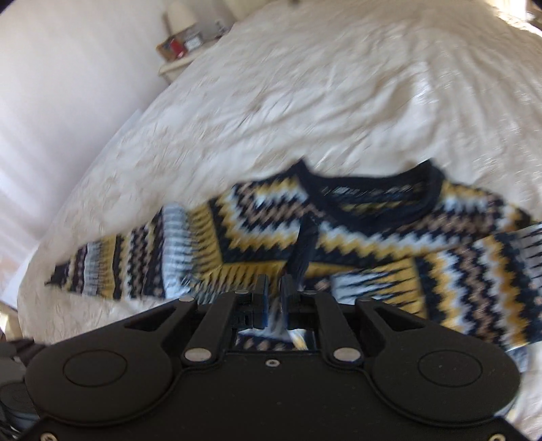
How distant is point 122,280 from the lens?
34.4cm

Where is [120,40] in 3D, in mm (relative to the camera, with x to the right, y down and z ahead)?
(-939, -1105, 1024)

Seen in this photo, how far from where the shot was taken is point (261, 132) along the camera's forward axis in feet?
1.374

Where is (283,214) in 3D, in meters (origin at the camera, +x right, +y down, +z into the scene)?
(0.011, -0.010, 0.309)

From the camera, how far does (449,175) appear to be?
259 millimetres

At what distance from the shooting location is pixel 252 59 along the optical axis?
25.60 inches

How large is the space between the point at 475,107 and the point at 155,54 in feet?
5.774

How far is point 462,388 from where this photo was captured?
0.035m

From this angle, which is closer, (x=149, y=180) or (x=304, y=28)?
(x=149, y=180)

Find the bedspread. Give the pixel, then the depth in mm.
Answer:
(305,102), 435 mm

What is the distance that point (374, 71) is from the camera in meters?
0.439

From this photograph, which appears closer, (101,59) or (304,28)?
(304,28)

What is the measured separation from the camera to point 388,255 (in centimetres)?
24.5

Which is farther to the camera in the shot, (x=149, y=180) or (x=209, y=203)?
(x=149, y=180)

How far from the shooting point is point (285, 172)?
34.4cm

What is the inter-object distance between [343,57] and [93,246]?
0.688m

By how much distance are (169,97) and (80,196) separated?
1.328ft

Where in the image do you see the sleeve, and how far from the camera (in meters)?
[474,271], 0.195 meters

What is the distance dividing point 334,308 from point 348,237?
0.640 ft
